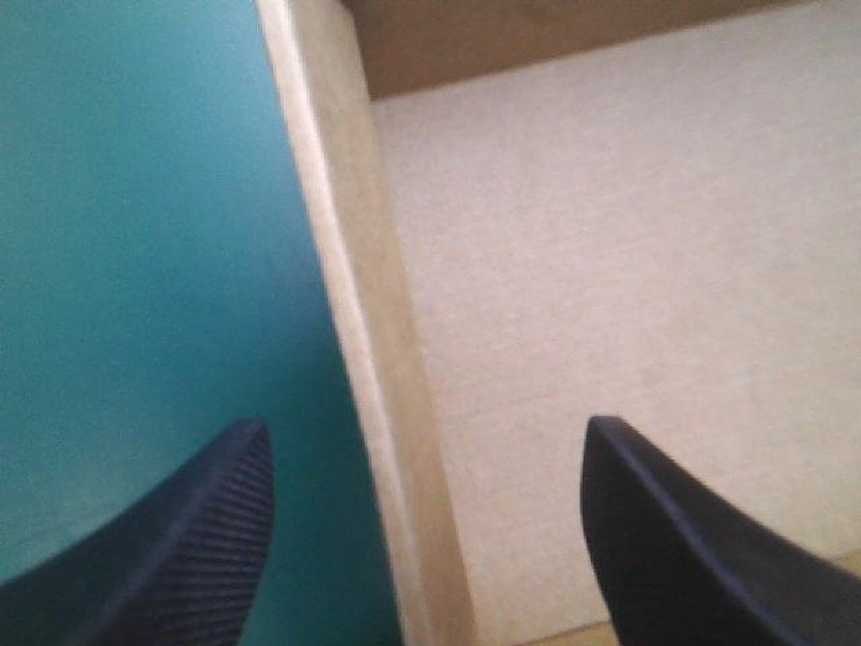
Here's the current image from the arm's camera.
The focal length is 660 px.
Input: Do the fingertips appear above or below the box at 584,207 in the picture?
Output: Below
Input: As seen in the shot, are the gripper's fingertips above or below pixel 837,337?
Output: Below
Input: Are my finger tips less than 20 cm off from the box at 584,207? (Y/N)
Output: Y
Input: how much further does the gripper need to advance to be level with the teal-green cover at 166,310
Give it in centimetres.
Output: ~7.3 cm
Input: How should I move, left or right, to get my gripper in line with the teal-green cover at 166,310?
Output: Left
